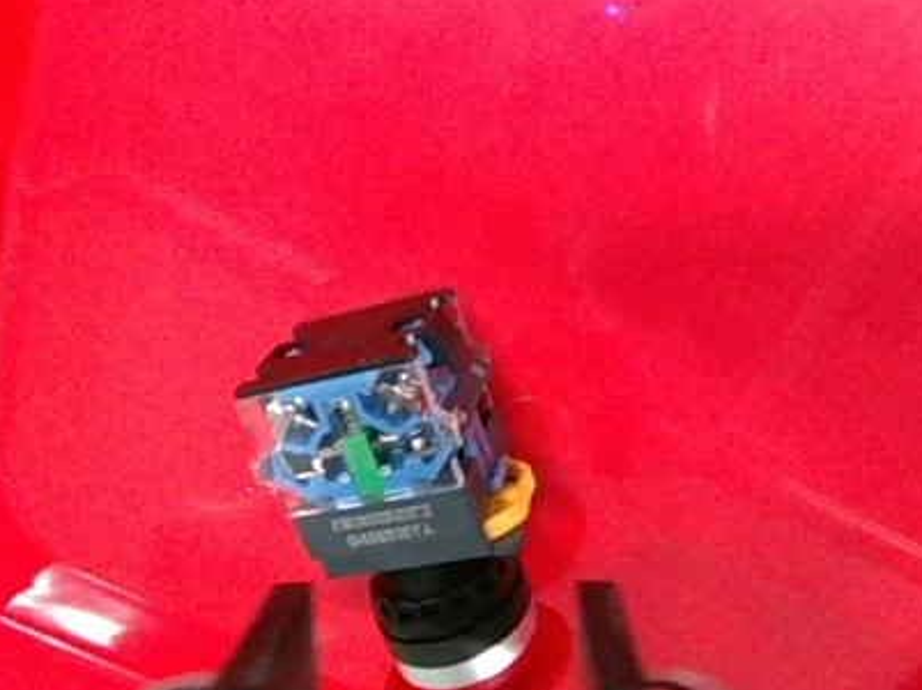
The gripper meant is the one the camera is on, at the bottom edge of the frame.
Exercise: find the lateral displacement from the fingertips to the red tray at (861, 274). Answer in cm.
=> 7.0 right
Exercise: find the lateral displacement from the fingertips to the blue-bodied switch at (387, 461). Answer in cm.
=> 0.7 left
